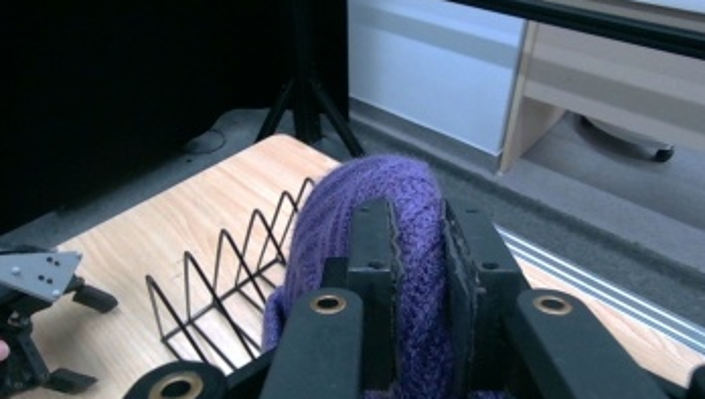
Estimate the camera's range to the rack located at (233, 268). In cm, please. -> 55.4 cm
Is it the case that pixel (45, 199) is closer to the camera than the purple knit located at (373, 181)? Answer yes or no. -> no
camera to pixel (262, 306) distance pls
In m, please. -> 0.504 m
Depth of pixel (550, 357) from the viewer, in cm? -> 5.7 cm
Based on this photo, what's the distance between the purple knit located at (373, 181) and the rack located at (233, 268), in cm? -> 45.4 cm
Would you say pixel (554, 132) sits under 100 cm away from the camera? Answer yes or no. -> no
